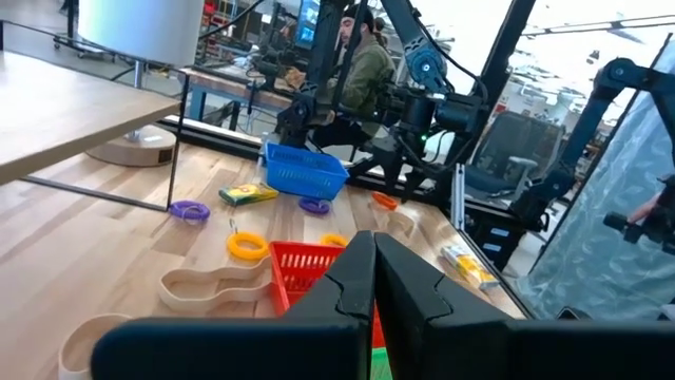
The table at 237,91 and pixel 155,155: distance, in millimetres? 1062 millimetres
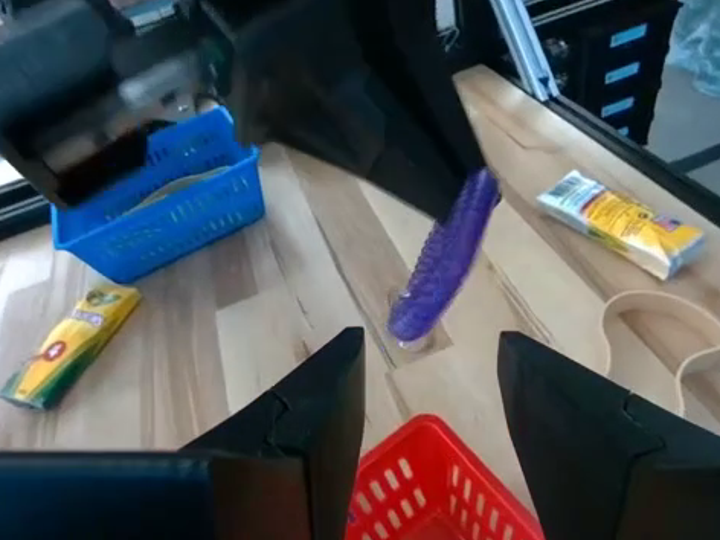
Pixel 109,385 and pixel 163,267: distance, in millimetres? 105 millimetres
